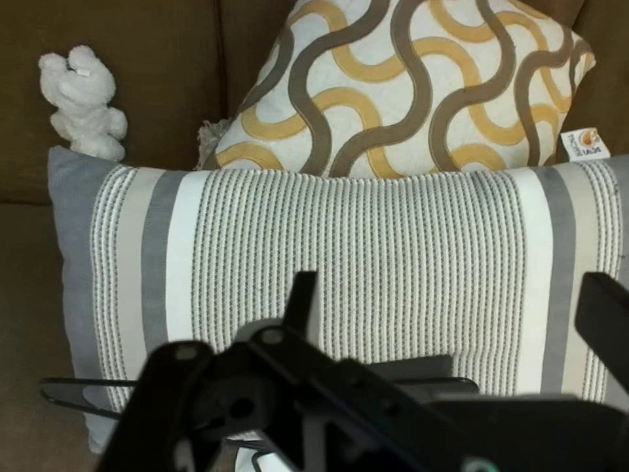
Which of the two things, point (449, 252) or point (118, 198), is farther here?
point (118, 198)

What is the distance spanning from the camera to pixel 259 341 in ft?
0.371

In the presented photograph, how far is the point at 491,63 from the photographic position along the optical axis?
1.799 feet

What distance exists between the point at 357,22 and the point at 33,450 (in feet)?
2.373

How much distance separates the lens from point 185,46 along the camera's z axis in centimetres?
76.5

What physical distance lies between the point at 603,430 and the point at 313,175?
1.473ft

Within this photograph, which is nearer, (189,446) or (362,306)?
(189,446)

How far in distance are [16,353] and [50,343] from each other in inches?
1.98

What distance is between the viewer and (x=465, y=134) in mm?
526

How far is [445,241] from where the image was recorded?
43.0 cm

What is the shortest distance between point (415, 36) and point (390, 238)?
0.254m

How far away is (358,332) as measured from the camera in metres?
0.433

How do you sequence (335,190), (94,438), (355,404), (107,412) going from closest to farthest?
(355,404), (335,190), (107,412), (94,438)

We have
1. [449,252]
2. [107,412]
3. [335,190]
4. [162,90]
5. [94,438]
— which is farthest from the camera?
[162,90]

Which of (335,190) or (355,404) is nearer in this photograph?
(355,404)

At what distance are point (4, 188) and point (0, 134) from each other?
0.126m

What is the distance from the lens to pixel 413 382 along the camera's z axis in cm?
43.5

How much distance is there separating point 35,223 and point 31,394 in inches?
14.13

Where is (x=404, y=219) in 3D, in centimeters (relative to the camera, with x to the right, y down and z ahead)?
(8.4, -1.5, 44.1)

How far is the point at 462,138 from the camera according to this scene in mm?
525

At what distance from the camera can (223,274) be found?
1.467 ft

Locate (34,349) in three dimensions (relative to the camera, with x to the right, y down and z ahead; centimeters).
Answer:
(-44.5, 18.2, 80.8)

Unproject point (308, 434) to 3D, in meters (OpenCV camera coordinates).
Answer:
(-0.001, 0.040, 0.097)
